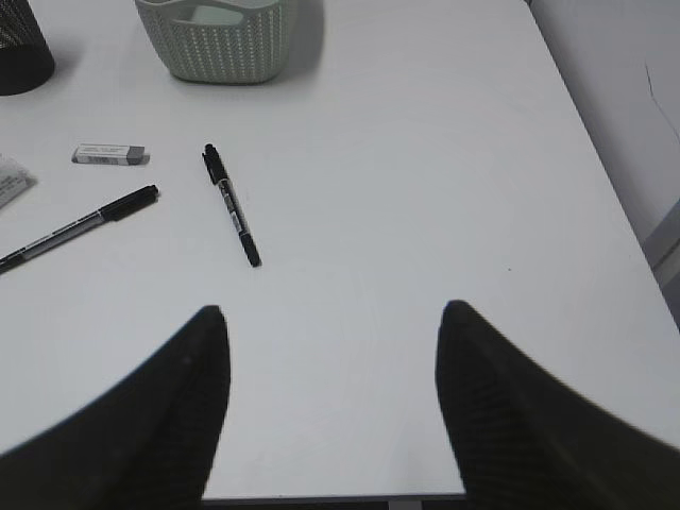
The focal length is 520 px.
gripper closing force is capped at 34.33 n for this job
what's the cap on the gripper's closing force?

the closing force is capped at 34.33 n.

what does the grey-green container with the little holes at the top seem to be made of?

plastic, by the look of it

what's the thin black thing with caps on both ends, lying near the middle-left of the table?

it looks like a double-ended marker pen.

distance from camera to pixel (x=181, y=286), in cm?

~38.9 cm

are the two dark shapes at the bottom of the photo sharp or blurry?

blurry, out of focus

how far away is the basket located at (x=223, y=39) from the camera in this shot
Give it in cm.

~48.1 cm

